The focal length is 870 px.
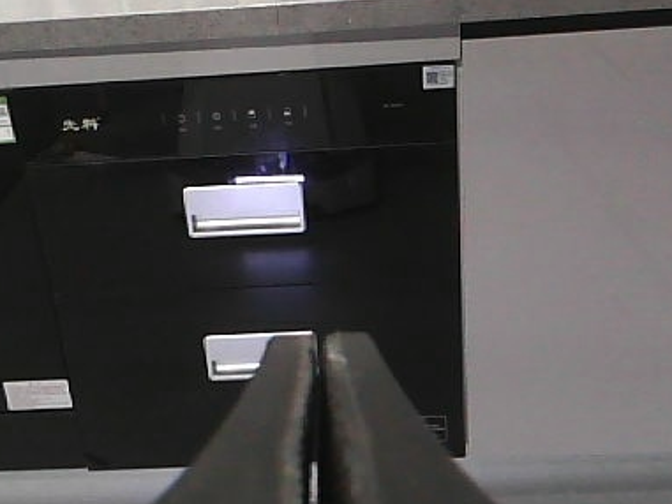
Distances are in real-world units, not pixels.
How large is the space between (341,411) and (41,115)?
1098 mm

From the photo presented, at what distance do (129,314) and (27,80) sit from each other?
356 millimetres

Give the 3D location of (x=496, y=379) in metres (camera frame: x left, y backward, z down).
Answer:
(-0.232, -1.298, 0.185)

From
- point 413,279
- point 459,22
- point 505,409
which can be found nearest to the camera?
point 459,22

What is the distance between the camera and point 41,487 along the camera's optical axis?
4.669ft

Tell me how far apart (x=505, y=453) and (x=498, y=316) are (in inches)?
9.55

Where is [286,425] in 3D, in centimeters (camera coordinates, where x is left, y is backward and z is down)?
(0.5, -9.0, 1.7)

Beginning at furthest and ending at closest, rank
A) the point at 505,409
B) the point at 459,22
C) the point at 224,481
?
the point at 505,409
the point at 459,22
the point at 224,481

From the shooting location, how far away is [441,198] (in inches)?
45.91

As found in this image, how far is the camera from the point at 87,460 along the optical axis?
136.0 centimetres

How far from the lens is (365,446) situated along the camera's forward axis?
8.9 cm

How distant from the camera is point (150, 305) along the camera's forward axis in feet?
4.056

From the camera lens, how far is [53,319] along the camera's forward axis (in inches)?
49.33

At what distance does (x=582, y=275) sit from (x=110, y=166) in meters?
0.651

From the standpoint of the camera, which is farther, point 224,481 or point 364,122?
point 364,122

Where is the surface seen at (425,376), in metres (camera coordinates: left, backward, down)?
(-0.127, -1.273, 0.177)

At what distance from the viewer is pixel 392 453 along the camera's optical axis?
8.9 cm

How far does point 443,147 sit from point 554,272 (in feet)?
0.785

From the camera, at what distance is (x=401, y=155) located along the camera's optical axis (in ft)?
3.659

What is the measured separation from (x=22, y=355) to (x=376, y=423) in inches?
50.28

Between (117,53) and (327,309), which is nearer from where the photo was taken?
(117,53)

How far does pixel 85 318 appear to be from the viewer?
1.250 metres
